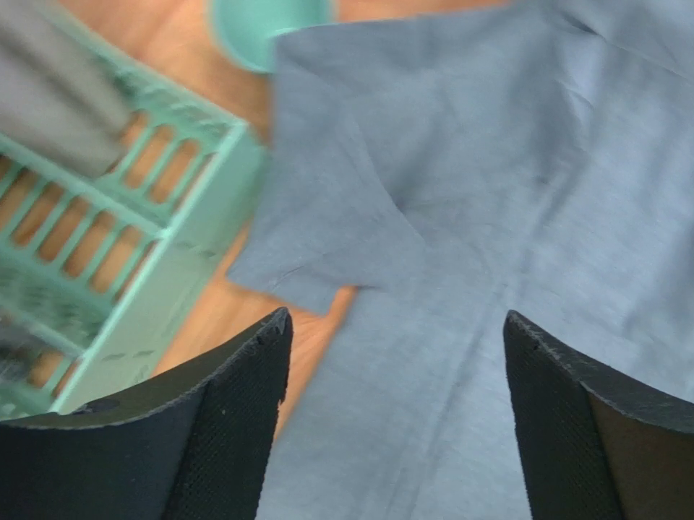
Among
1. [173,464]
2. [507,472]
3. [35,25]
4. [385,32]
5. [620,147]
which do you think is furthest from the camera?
[385,32]

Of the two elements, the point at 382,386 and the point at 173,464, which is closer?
the point at 173,464

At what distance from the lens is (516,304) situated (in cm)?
34.5

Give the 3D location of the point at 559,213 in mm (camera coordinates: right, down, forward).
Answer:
(167, -37, 353)

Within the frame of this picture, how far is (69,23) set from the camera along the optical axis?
11.87 inches

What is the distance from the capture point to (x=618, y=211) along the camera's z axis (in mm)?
349

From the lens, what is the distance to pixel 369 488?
336 mm

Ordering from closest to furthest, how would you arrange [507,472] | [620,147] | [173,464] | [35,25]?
[173,464] → [35,25] → [507,472] → [620,147]

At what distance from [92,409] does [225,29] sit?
13.04 inches

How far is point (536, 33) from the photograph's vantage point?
0.377 meters

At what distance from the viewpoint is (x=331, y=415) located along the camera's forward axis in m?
0.346

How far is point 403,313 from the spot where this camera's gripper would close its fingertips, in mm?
206

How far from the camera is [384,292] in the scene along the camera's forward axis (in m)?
0.355

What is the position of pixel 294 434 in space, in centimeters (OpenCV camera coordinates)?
(-3.7, 12.8, 34.7)

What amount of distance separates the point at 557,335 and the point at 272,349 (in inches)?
10.98

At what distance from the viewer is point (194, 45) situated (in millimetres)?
403

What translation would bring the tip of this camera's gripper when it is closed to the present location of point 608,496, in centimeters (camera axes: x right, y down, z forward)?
(2.6, 1.8, -7.7)

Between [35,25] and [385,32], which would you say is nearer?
[35,25]

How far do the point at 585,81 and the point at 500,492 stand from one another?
33.2 centimetres

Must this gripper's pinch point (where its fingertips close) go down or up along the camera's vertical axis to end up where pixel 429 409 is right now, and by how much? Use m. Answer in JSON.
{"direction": "down", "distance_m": 0.090}

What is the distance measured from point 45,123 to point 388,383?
0.281 m

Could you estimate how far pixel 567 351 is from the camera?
0.104 meters

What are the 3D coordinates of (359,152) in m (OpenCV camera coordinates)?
(0.011, -0.086, 0.377)

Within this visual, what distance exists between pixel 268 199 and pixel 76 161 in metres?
0.134

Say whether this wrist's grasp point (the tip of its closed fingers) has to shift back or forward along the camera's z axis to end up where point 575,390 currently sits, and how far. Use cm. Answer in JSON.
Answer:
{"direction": "back", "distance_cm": 6.3}

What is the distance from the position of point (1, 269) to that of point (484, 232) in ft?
1.128

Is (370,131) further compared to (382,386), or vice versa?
(370,131)
